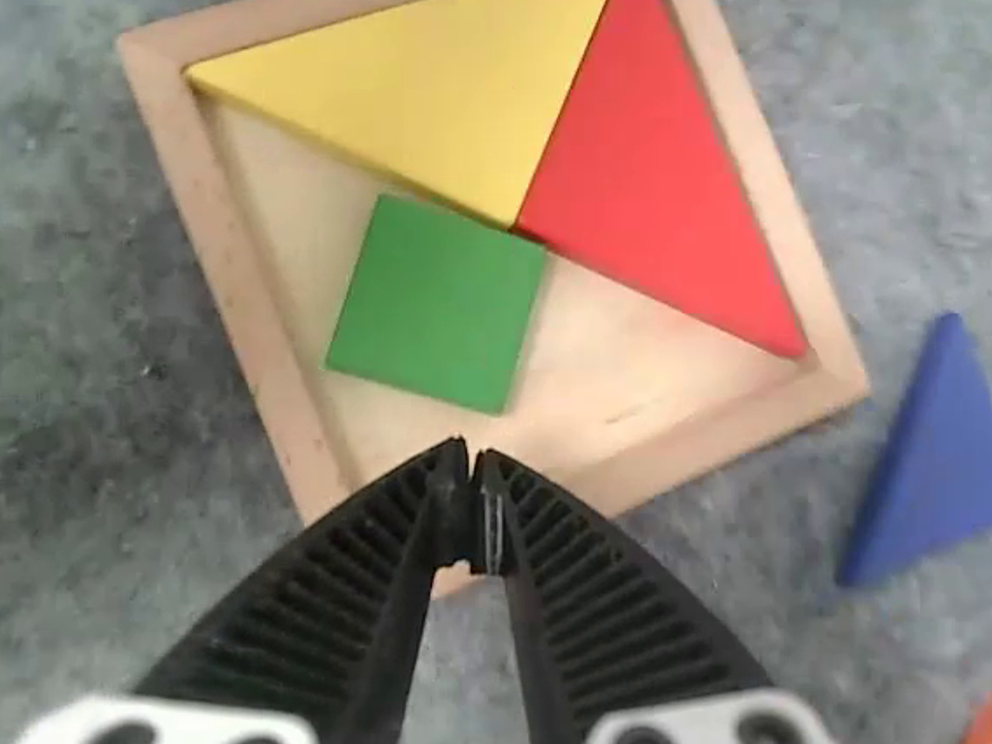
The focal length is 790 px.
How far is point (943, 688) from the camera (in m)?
0.178
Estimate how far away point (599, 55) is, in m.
0.169
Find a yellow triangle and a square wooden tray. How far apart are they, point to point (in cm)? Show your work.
Yellow triangle: pixel (441, 88), depth ≈ 16.0 cm
Square wooden tray: pixel (637, 398), depth ≈ 17.0 cm
Offset across the image ≈ 7.6 cm
Depth offset = 17.0 - 16.0 = 1.0 cm
Straight-line distance = √(offset across the image² + depth offset²) = √(7.6² + 1.0²) = 7.7 cm
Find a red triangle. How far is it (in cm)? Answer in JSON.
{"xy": [637, 193], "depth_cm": 16.8}
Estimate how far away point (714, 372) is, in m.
0.174
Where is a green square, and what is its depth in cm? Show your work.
Position in the image: (438, 305)
Edges: (412, 391), (462, 216)
Size in the image = √((462 - 412)² + (391 - 216)²) = 182 px
Real size ≈ 3.6 cm
Depth = focal length × real size / size in the image = 790 × 3.6 / 182 = 15.6 cm
